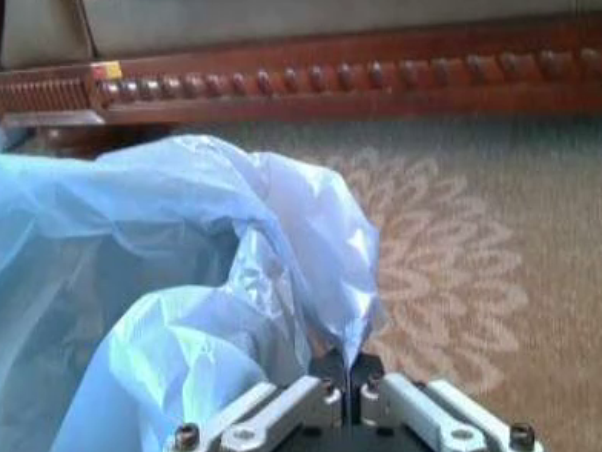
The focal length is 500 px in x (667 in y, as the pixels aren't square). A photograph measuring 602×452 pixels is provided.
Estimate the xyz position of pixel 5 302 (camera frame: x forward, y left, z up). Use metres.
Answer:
(0.219, 0.128, -0.025)

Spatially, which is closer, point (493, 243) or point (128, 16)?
point (493, 243)

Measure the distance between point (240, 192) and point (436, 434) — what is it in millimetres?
114

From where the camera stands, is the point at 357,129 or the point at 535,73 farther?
the point at 357,129

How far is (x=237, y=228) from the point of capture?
208 mm

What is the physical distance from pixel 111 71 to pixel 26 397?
623 mm

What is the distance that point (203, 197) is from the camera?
217mm

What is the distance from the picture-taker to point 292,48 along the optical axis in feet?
2.126

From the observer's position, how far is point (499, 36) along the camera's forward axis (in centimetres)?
54.8

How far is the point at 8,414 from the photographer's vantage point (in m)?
0.210

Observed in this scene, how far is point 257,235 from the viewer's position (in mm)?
197

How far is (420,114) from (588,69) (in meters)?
0.186

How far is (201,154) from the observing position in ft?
0.783

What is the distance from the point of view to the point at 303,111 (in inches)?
26.79

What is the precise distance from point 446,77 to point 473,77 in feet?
0.103

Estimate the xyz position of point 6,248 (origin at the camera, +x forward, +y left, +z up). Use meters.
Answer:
(0.219, 0.127, -0.007)

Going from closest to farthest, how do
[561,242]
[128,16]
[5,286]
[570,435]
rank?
[5,286] < [570,435] < [561,242] < [128,16]

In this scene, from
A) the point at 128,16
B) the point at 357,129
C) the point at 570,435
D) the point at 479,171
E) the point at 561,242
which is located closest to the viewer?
the point at 570,435

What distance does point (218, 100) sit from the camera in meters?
0.719

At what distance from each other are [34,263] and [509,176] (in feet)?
1.860

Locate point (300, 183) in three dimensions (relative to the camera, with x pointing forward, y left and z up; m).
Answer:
(0.230, 0.000, 0.015)

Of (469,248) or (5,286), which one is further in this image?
(469,248)

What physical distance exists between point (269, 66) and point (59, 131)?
46.0 centimetres
